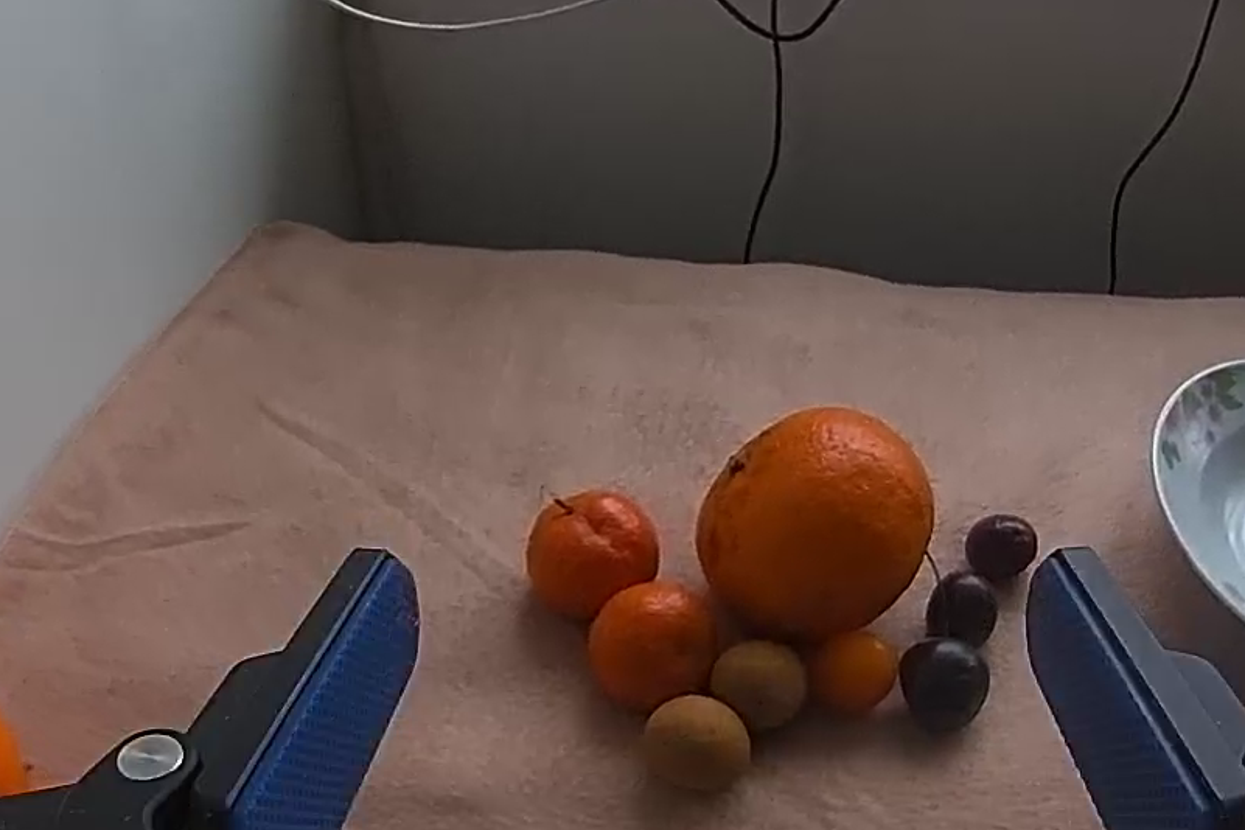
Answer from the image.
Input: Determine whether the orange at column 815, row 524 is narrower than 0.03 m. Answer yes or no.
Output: no
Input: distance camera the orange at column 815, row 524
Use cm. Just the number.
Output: 25.7
